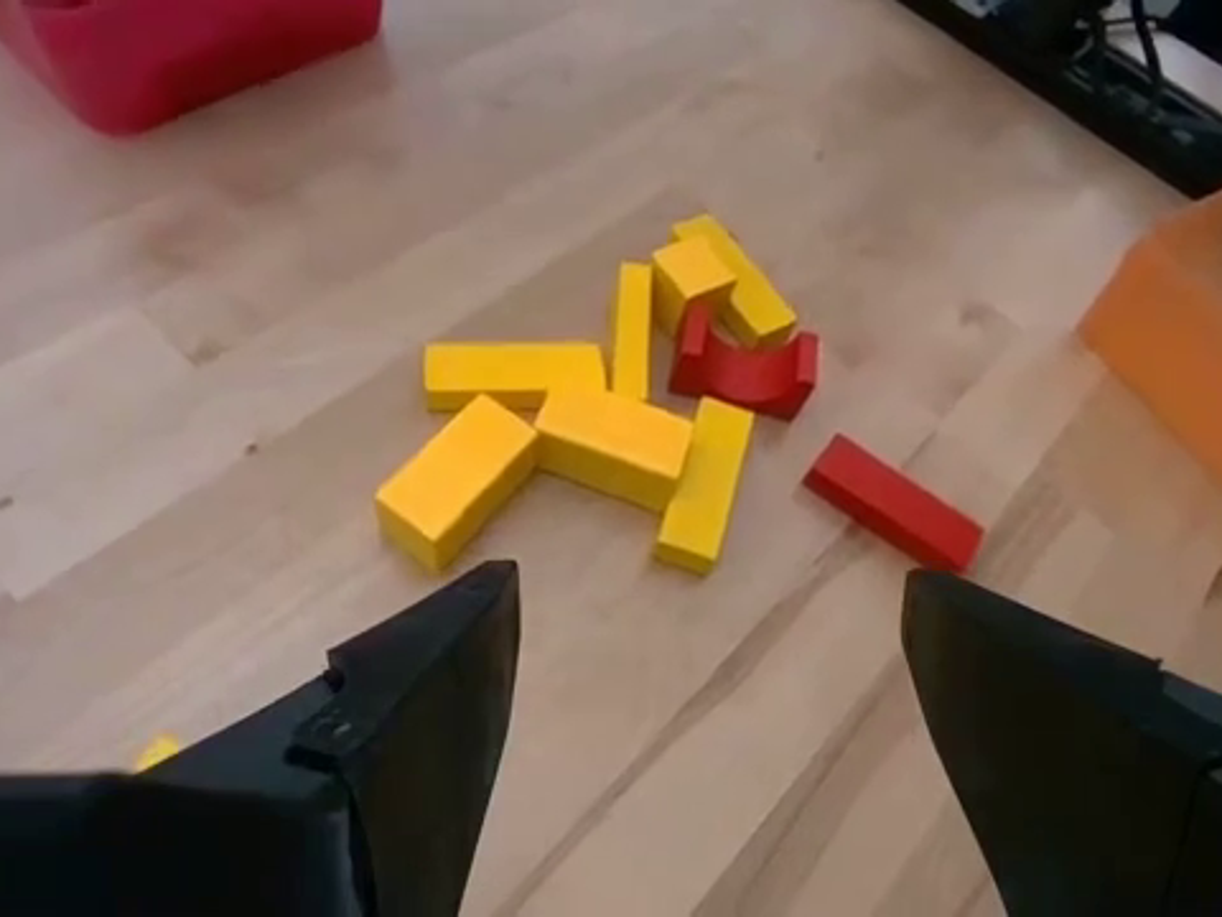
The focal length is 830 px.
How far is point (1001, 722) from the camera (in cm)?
8.2
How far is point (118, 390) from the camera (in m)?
0.326
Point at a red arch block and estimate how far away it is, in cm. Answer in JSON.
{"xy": [765, 380], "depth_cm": 37.5}
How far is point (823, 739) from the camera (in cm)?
31.0
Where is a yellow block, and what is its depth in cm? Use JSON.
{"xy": [459, 480], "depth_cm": 30.5}
